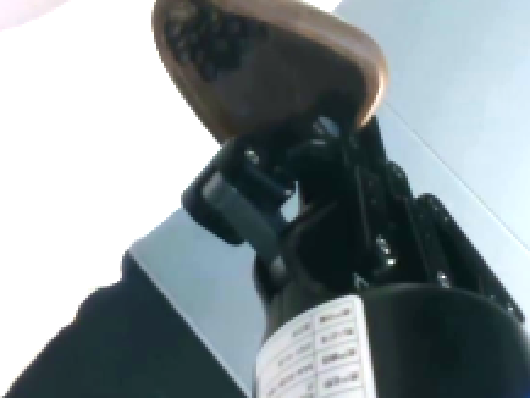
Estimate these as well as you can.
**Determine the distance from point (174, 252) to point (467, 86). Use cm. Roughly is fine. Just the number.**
82

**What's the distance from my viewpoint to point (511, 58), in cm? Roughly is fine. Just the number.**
107

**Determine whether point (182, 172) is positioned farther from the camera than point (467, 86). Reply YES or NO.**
NO

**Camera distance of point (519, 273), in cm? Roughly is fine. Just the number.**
114

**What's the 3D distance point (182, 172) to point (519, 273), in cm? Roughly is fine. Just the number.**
75

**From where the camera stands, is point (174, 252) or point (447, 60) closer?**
point (447, 60)

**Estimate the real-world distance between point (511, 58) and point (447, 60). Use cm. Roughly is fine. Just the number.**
11

